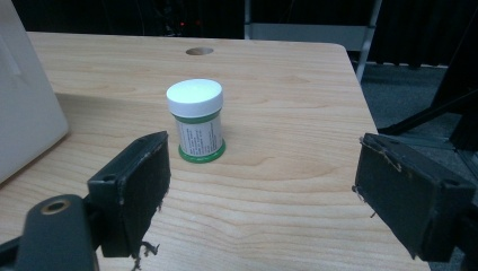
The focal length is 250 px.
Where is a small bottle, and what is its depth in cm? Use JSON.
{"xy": [194, 94], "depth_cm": 17.0}
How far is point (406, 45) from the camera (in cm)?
180.8
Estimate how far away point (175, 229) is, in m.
0.145
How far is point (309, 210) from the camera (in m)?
0.154
